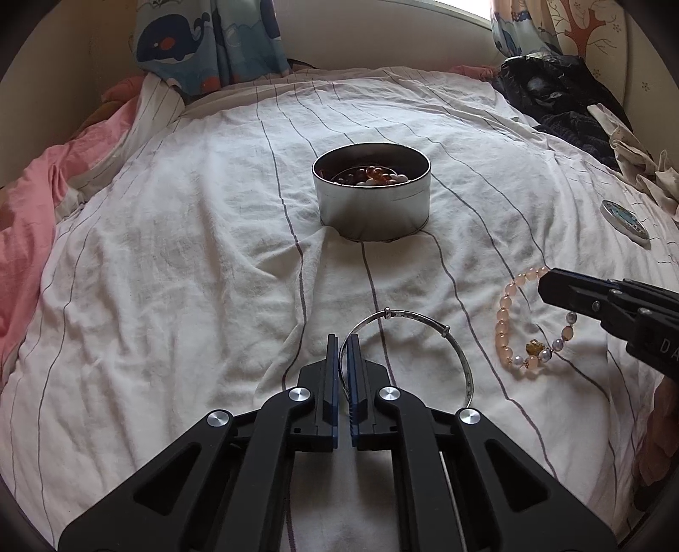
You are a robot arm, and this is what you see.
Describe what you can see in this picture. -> Your black gripper jaws are at a thin metal hoop on a bed with a striped white sheet, with a round metal container holding beads beyond it and another black gripper at the right near a beaded bracelet.
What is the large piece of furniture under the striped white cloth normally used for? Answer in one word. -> Sleeping
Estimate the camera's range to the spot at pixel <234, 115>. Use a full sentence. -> The z-distance from the camera to the spot at pixel <234, 115> is 52.1 cm.
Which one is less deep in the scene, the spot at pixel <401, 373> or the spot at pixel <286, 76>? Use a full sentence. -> Out of the spot at pixel <401, 373> and the spot at pixel <286, 76>, closest to the camera is the spot at pixel <401, 373>.
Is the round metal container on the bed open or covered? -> Open at the top
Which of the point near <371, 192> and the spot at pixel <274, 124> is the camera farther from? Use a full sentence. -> Between the point near <371, 192> and the spot at pixel <274, 124>, the more distant from the lens is the spot at pixel <274, 124>.
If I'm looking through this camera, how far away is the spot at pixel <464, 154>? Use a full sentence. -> The photo places the spot at pixel <464, 154> at a depth of 28.7 cm.
